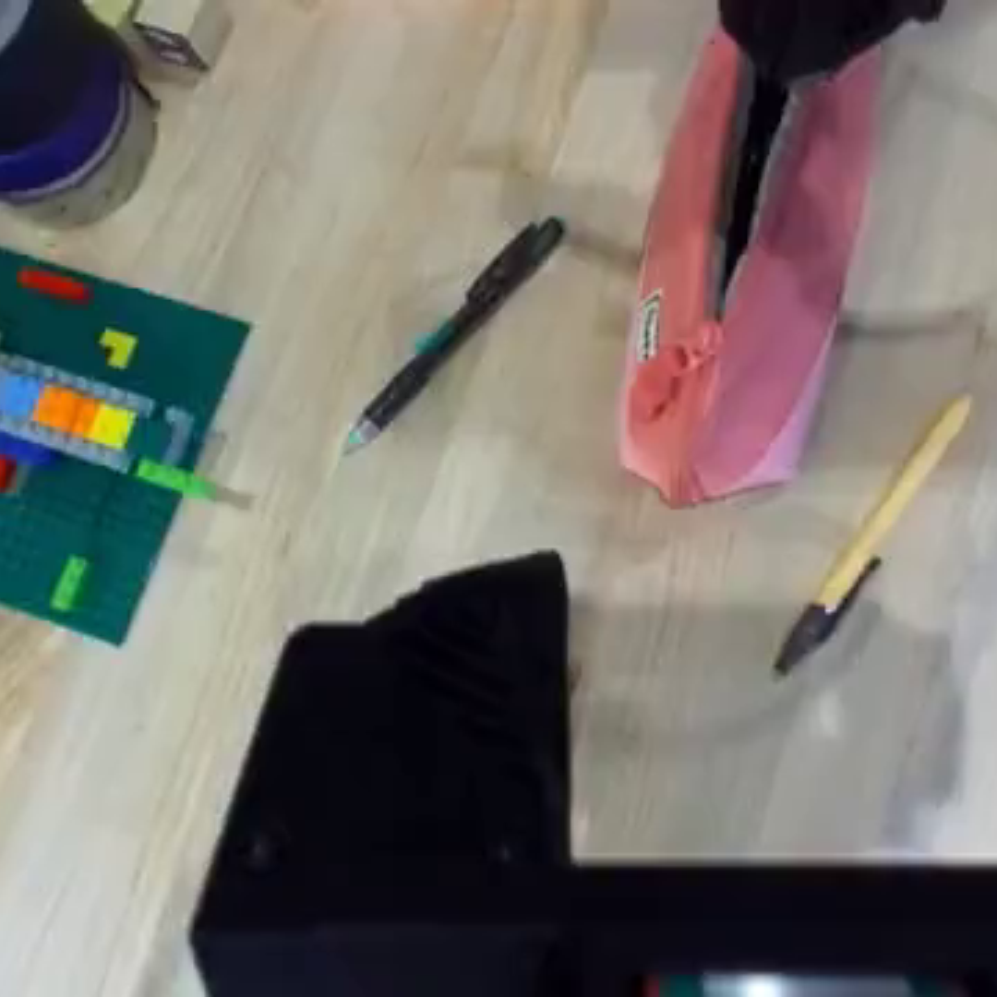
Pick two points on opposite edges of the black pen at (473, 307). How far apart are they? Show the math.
Physical span: about 14.3 cm
Edges: (344, 444), (557, 219)
Span in the image = sqrt((557 - 344)^2 + (444 - 219)^2) = 310 px
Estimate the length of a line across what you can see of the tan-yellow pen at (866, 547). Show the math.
Physical span: about 14.5 cm
Edges: (782, 674), (966, 398)
Span in the image = sqrt((966 - 782)^2 + (674 - 398)^2) = 332 px
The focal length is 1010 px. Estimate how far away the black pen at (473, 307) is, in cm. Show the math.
Depth = focal length * physical span / span in the image = 1010 * 14.3 / 310 = 46.6 cm
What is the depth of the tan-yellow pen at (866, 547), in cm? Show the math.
Depth = focal length * physical span / span in the image = 1010 * 14.5 / 332 = 44.1 cm
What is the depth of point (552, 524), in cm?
45.1
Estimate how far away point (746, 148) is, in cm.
36.5
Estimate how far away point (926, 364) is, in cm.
44.9
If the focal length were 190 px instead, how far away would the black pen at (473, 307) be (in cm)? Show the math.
Depth = focal length * physical span / span in the image = 190 * 14.3 / 310 = 8.8 cm
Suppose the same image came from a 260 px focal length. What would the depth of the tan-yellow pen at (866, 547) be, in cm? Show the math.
Depth = focal length * physical span / span in the image = 260 * 14.5 / 332 = 11.4 cm
